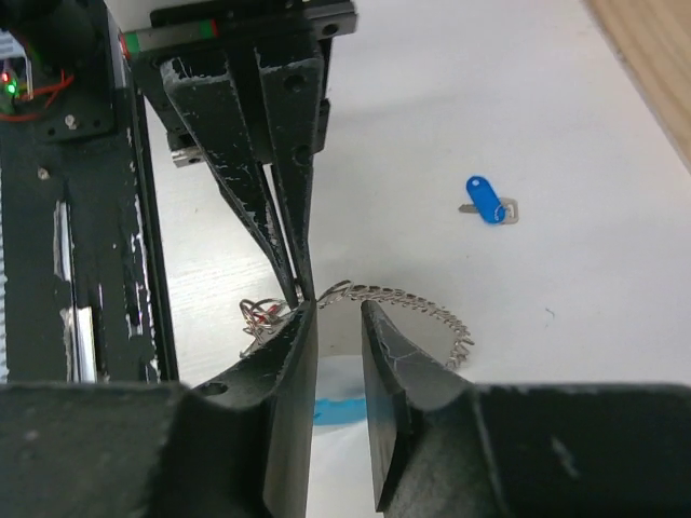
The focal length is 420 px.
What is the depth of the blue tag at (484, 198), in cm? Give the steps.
Actual span: about 4.8 cm
Opposite edges: (472, 177), (498, 222)
Span in the image = sqrt((498 - 472)^2 + (222 - 177)^2) = 52 px
Depth = focal length * actual span / span in the image = 420 * 4.8 / 52 = 38.8 cm
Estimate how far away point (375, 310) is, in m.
0.132
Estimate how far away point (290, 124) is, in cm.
15.6
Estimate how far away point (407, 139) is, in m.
0.391
